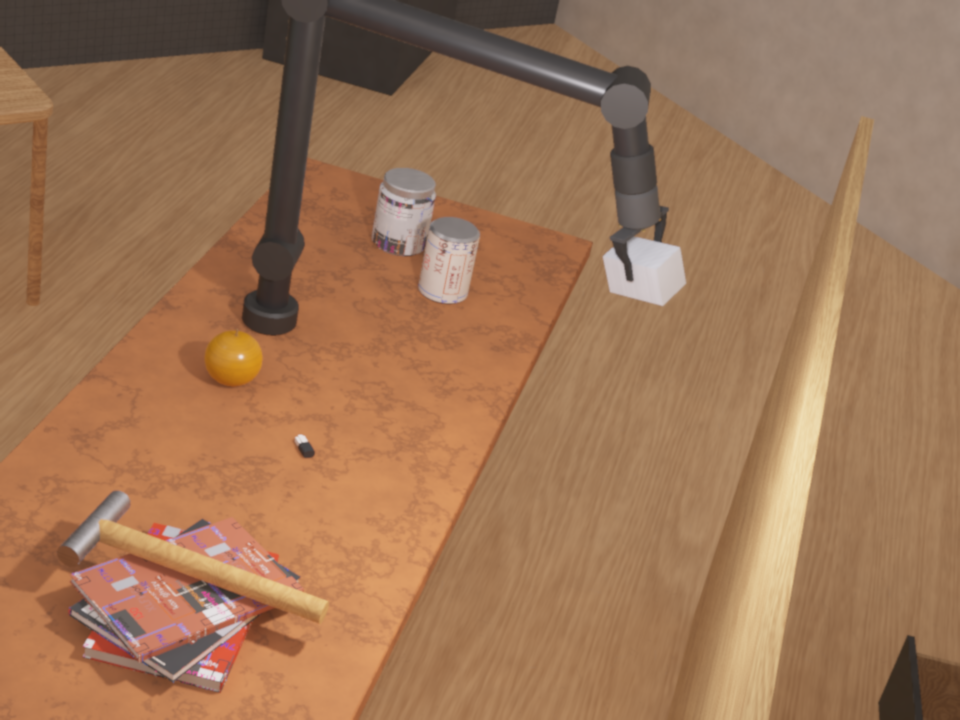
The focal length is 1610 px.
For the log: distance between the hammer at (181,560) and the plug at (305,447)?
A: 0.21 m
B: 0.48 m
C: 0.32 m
C
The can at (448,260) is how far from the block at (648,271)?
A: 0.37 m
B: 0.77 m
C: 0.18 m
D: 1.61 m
A
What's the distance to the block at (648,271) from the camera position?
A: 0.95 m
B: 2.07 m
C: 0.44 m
B
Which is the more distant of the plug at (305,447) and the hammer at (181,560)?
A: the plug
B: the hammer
A
